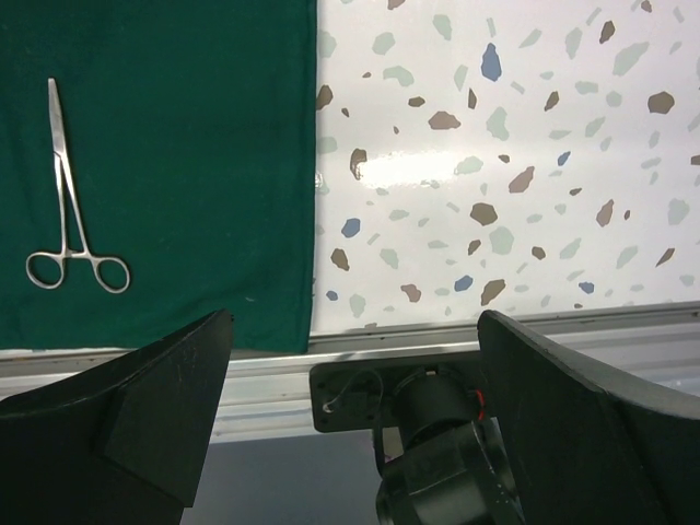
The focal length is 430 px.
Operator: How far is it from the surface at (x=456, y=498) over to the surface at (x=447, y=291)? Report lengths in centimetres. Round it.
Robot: Around 15 centimetres.
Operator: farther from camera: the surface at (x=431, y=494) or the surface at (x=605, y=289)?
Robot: The surface at (x=605, y=289).
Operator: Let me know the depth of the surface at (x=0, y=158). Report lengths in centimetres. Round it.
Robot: Around 26 centimetres.
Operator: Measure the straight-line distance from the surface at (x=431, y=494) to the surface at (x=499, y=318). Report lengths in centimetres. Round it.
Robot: Around 16 centimetres.
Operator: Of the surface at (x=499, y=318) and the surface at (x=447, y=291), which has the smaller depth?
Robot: The surface at (x=499, y=318).
